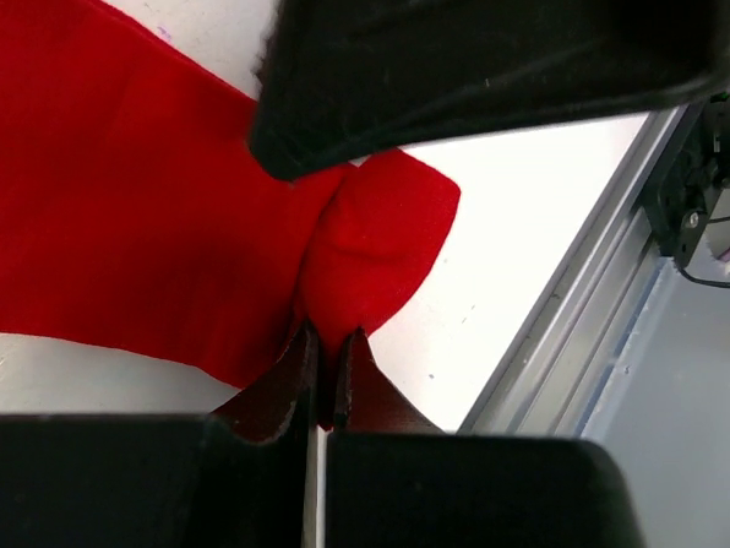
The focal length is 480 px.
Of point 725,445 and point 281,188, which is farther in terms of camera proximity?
point 725,445

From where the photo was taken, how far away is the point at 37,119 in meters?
0.111

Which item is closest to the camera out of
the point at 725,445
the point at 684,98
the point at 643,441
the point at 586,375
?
the point at 684,98

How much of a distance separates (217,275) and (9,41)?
0.240ft

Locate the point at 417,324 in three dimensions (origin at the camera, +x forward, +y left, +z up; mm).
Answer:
(197, -21, -21)

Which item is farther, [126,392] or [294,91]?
[126,392]

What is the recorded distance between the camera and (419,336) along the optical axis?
7.77 inches

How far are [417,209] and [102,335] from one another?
9.5cm

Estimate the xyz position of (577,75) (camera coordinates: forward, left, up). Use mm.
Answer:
(75, -33, 31)

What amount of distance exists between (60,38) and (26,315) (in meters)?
0.067

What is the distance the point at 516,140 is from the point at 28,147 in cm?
19.4

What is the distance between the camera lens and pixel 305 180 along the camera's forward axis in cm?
14.6

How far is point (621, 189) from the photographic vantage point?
11.34 inches

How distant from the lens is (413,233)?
0.485 feet

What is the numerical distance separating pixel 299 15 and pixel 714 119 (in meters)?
0.356

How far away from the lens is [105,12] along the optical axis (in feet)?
0.394

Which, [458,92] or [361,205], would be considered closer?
[458,92]

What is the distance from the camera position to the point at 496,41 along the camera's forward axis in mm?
76

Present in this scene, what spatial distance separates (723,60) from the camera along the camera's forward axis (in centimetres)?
6.7

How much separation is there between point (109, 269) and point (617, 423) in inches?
11.72

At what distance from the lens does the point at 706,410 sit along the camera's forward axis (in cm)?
38.5

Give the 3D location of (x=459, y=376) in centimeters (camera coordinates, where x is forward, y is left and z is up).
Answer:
(21.4, -4.2, -4.6)

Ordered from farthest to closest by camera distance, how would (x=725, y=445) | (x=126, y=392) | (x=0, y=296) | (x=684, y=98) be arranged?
(x=725, y=445) > (x=126, y=392) > (x=0, y=296) > (x=684, y=98)
